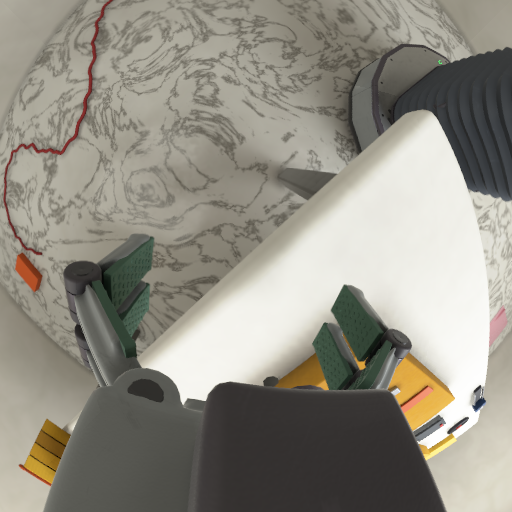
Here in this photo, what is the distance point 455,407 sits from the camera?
0.406 metres

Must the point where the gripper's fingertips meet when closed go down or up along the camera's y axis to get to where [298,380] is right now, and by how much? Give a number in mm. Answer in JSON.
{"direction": "down", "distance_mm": 108}

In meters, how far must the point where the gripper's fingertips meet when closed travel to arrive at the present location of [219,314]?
0.081

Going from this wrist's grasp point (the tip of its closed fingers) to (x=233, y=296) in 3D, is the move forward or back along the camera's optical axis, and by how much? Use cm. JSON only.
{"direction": "forward", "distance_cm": 6.6}

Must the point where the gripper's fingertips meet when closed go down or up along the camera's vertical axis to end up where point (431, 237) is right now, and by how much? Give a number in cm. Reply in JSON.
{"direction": "up", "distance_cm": 4.4}

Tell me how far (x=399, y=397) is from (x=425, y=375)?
4.7 cm

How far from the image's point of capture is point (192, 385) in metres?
0.247

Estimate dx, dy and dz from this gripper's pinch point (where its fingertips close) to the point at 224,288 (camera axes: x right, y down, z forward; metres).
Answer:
(-0.021, 0.004, 0.073)

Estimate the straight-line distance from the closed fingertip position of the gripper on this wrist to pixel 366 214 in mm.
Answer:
122

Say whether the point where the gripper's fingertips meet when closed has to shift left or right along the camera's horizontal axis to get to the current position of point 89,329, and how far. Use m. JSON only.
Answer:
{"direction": "left", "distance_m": 0.042}

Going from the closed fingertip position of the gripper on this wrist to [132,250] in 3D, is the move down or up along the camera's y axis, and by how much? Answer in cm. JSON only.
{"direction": "up", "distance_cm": 2.8}

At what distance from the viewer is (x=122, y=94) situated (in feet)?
2.181

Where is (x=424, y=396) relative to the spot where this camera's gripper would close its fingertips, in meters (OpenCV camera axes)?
(0.261, 0.186, 0.101)

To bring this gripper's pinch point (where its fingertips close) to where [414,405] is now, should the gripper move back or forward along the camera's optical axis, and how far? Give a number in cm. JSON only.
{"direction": "forward", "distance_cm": 10.8}

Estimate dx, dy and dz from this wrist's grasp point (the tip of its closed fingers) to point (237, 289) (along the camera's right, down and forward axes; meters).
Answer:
(-0.008, 0.004, 0.064)

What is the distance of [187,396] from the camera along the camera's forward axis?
258mm

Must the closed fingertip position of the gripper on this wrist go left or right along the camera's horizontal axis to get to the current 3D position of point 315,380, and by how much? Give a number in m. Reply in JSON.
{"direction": "right", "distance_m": 0.067}

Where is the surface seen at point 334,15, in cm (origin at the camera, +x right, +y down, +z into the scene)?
(33.5, -102.5, 54.9)

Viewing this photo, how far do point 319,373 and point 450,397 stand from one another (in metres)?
0.358

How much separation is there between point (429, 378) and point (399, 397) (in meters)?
0.050
